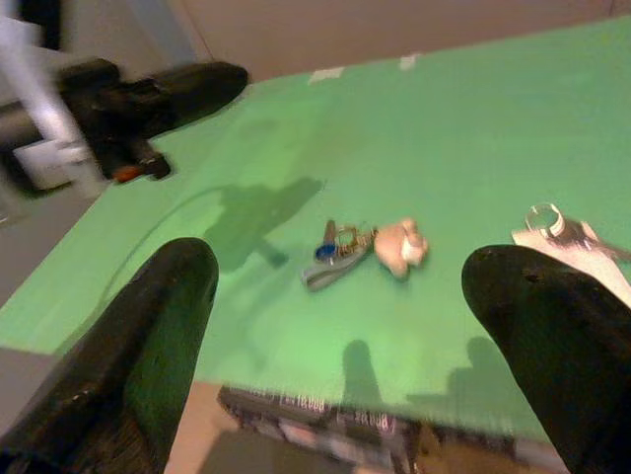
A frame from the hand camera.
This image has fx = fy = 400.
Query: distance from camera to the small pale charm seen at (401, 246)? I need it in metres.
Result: 0.283 metres
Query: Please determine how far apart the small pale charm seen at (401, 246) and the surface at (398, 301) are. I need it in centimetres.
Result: 3.9 centimetres
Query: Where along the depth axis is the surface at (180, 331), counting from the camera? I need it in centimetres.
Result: 7.7 centimetres
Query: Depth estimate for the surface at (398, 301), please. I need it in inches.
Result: 10.8 inches
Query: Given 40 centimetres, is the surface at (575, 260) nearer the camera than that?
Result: yes
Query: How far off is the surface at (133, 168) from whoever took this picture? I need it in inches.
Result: 8.6 inches
